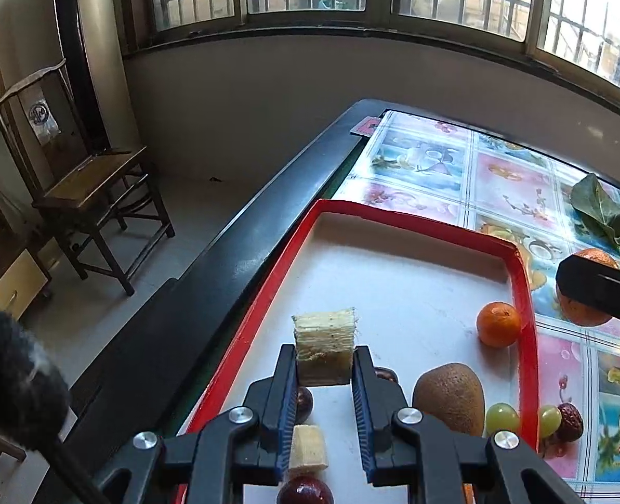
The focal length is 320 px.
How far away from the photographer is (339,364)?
0.11 m

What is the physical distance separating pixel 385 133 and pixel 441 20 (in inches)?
37.34

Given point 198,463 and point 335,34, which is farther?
point 335,34

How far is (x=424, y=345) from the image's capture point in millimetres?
212

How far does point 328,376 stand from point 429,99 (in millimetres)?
1199

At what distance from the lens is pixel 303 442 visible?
0.14 m

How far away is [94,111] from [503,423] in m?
1.71

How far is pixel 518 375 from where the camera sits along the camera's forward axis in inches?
7.13

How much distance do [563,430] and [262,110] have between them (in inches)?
57.29

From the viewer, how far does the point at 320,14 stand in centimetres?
106.8

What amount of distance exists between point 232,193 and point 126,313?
0.83 meters

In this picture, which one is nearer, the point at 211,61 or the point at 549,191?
the point at 549,191

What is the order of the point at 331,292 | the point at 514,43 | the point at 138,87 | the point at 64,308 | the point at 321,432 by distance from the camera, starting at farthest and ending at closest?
the point at 138,87, the point at 64,308, the point at 514,43, the point at 331,292, the point at 321,432

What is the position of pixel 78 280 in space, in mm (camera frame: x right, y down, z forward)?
(-1106, 114, 1234)

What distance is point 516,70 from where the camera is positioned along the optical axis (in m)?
0.83

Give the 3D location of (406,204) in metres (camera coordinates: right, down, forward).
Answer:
(0.105, -0.053, 0.337)

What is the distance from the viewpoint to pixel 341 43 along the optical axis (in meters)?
1.02

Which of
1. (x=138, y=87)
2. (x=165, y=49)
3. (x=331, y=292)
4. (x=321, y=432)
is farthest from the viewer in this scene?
(x=138, y=87)

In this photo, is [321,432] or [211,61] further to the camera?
[211,61]

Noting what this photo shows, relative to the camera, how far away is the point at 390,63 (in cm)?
100.8

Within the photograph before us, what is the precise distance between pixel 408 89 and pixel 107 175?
115.1cm

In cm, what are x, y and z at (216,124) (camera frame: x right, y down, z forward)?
(-46.3, -63.0, 144.7)

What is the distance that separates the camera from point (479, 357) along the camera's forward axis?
20.2 cm
